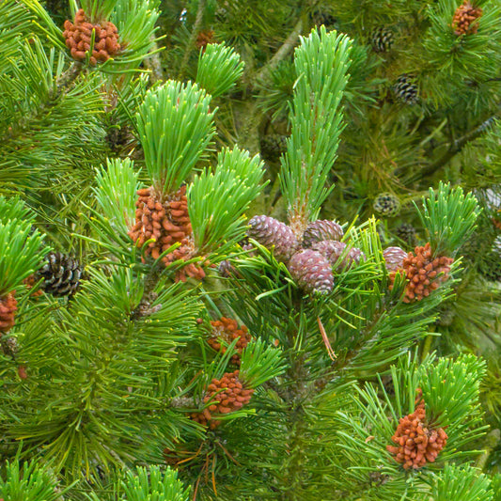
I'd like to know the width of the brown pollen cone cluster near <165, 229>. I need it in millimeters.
35mm
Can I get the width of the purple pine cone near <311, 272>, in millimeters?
25mm
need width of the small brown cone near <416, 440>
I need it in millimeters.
35mm
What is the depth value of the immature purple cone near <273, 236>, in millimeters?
624mm
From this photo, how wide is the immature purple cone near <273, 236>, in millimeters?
19mm
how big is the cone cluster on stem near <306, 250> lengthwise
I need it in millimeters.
70mm
